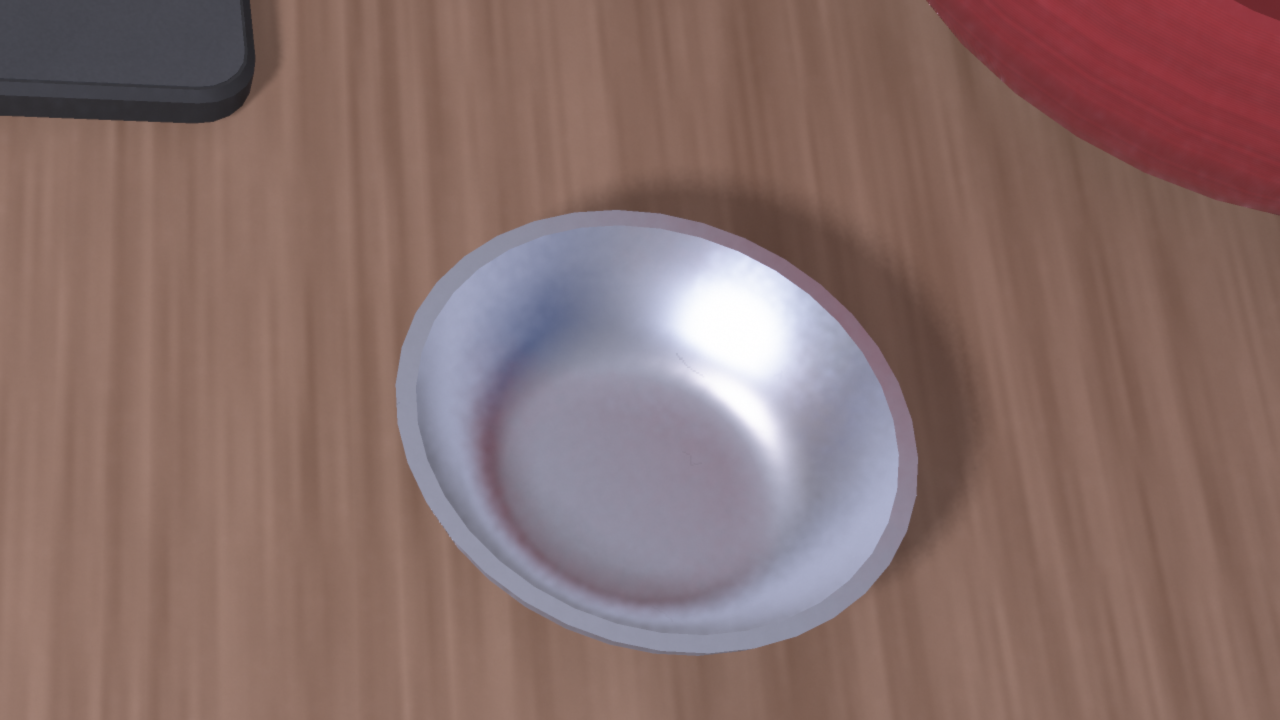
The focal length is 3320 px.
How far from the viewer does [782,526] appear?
503 mm

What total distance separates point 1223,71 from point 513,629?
13.3 centimetres

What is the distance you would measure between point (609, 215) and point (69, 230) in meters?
0.083

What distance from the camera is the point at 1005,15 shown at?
509 millimetres

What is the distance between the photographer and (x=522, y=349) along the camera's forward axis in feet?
1.667

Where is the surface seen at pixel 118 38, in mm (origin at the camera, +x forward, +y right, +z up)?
(525, -83, 51)

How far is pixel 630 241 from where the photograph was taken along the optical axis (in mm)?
512

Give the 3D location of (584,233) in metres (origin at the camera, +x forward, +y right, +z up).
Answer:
(0.509, -0.009, 0.019)

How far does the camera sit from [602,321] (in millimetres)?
514

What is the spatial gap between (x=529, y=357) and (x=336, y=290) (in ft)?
0.107

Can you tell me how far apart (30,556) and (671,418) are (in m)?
0.101

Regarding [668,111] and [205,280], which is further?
[668,111]

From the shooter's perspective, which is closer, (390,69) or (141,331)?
(141,331)

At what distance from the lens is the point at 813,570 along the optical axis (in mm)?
492

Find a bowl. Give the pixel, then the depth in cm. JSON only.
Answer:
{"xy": [656, 432], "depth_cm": 50.9}

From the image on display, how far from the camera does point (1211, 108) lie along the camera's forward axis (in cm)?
49.7

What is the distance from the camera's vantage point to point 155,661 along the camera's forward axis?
18.49 inches

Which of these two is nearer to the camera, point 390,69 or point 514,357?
point 514,357
